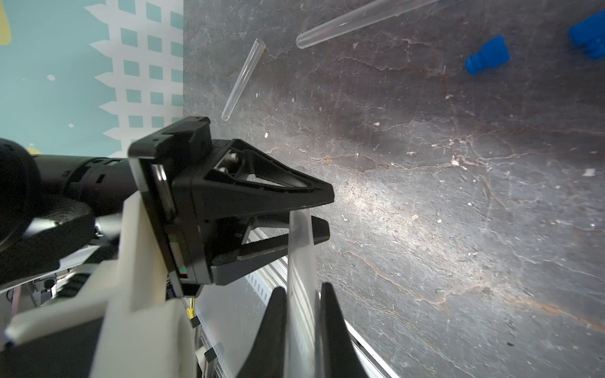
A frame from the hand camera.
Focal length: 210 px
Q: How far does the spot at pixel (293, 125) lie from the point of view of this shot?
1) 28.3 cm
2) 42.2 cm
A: 1) 28.3 cm
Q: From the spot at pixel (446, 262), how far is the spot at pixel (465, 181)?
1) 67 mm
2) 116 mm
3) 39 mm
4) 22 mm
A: 1) 67 mm
